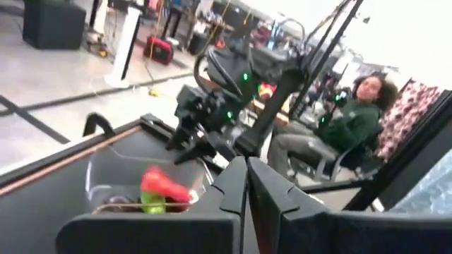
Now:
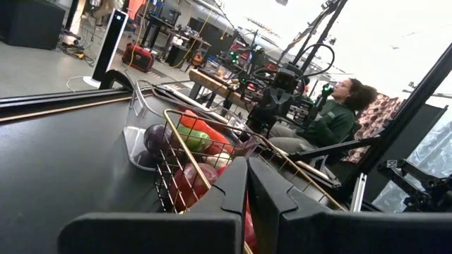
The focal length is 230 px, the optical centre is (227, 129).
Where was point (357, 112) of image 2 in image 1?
[381, 111]
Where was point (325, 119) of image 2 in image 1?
[345, 119]
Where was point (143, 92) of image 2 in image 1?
[127, 129]
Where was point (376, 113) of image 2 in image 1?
[411, 104]
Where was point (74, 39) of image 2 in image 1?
[97, 36]
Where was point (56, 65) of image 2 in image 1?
[79, 65]
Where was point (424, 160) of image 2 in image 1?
out of view
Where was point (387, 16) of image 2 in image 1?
out of view
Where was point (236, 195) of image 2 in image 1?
on the gripper
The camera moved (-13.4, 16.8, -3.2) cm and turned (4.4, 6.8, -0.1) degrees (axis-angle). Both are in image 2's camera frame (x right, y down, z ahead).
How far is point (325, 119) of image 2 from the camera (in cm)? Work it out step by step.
Match in image 1: (345, 119)
Lens distortion: small
With the camera's turn undone = (345, 119) rotated by (-4.4, -6.8, 0.1) degrees = (312, 137)
Disparity in y = 137 − 119 = 18 px
Pixels from centre = 137 − 129 = 8 px
Depth = (focal length × move down − pixels from centre × move ahead) ÷ disparity = (230 × 16.8 − 8 × (-3.2)) ÷ 18 = (3864 − (-25.6)) ÷ 18 = 3889.6 ÷ 18 = 216.1 cm
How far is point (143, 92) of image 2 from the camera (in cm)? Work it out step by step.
Match in image 1: (127, 129)
Lens distortion: small
With the camera's turn undone = (127, 129) rotated by (-4.4, -6.8, 0.1) degrees = (92, 147)
Disparity in y = 147 − 92 = 55 px
Pixels from centre = 147 − 129 = 18 px
Depth = (focal length × move down − pixels from centre × move ahead) ÷ disparity = (230 × 16.8 − 18 × (-3.2)) ÷ 55 = (3864 − (-57.6)) ÷ 55 = 3921.6 ÷ 55 = 71.3 cm
